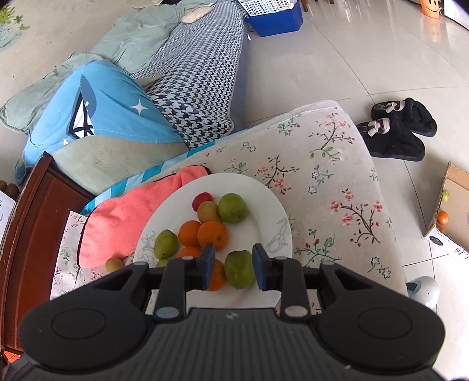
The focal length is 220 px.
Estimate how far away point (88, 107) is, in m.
0.278
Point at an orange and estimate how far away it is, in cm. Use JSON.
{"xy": [218, 278], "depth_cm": 18.8}
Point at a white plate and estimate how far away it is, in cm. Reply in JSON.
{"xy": [264, 202], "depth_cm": 22.2}
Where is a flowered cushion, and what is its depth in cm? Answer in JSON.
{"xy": [337, 182], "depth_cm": 20.8}
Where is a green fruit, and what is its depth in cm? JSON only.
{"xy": [239, 274], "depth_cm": 17.9}
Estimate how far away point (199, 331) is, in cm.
4.9
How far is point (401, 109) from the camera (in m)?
0.447
